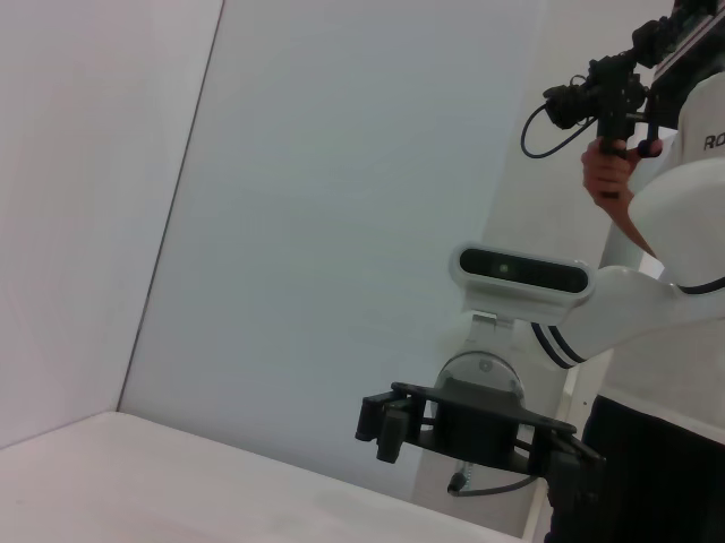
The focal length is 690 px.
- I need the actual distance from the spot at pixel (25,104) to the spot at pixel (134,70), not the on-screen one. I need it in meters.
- ~0.155 meters
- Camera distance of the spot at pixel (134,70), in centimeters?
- ~68.8 centimeters
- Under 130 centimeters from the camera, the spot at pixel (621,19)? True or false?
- False
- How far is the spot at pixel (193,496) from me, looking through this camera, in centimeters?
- ~66.3 centimeters
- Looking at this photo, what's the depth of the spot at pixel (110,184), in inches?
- ~27.7 inches
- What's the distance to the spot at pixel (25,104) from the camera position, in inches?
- ~21.8 inches
